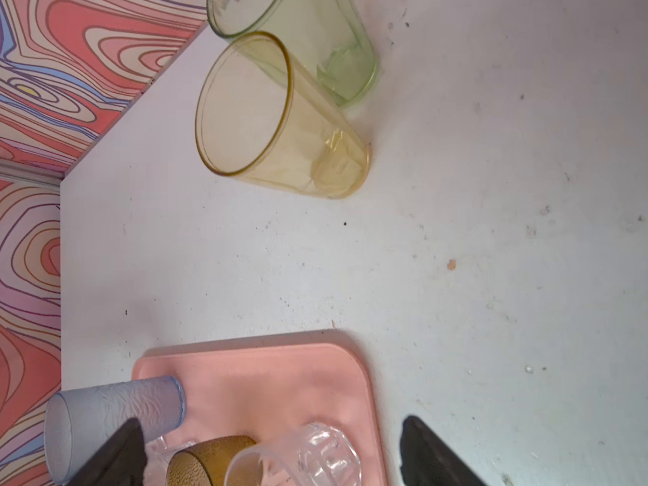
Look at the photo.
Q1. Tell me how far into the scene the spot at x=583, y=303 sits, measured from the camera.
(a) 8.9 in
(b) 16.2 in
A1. a

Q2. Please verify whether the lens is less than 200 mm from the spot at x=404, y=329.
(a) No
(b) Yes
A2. a

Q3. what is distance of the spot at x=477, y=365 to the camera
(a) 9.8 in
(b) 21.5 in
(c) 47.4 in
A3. a

